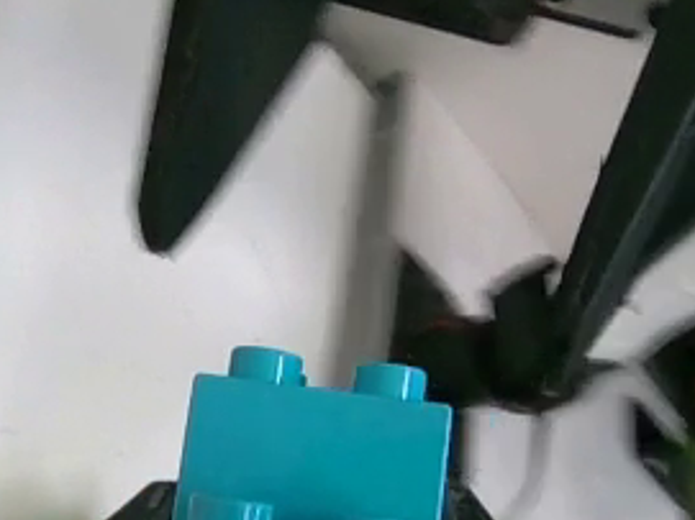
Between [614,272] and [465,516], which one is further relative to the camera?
[614,272]

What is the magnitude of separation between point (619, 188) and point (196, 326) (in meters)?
0.426

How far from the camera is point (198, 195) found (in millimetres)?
176

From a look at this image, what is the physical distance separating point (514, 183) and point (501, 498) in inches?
12.58

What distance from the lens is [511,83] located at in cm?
87.6

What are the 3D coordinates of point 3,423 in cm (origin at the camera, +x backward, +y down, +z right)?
(-42.2, 7.0, -14.7)

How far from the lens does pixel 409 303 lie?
2.400 feet

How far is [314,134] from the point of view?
0.728 metres

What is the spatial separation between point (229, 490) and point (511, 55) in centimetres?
77.7

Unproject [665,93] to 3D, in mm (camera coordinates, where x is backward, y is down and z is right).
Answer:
(-141, -22, 43)

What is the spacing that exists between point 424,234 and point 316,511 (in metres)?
0.688

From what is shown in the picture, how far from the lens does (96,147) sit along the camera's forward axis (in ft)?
1.744

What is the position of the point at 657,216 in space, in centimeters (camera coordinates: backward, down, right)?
(-15.3, -0.6, 4.6)

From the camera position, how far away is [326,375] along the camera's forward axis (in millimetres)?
639

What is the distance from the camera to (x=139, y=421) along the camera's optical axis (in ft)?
1.601

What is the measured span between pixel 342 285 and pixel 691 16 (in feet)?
1.818

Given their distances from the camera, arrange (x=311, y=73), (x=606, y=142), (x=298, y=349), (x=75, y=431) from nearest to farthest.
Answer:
(x=75, y=431) < (x=298, y=349) < (x=311, y=73) < (x=606, y=142)

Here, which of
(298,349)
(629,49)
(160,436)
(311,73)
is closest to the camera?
(160,436)

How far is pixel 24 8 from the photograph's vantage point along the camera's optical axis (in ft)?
1.713

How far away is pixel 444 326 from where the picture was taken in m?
0.714

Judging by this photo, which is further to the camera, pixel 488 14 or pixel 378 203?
pixel 378 203

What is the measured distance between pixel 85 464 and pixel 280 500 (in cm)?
35.8

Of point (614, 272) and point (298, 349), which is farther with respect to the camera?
point (298, 349)
